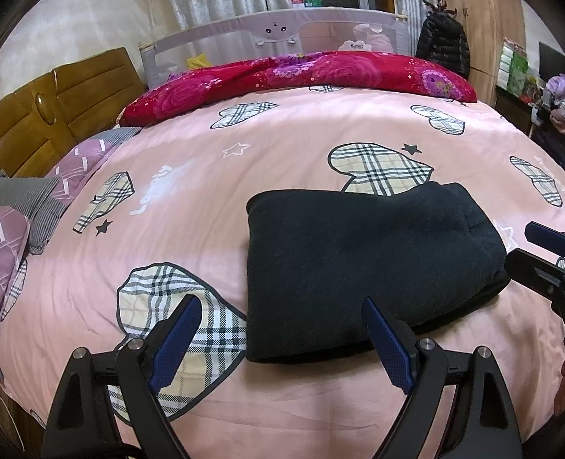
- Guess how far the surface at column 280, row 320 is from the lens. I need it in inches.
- 5 inches
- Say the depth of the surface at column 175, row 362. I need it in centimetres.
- 8 centimetres
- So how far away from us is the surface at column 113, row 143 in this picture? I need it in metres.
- 0.62 metres
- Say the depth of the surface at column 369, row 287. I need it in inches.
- 6 inches
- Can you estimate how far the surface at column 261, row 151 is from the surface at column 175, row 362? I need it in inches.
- 16 inches
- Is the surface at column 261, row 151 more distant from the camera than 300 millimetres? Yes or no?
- yes
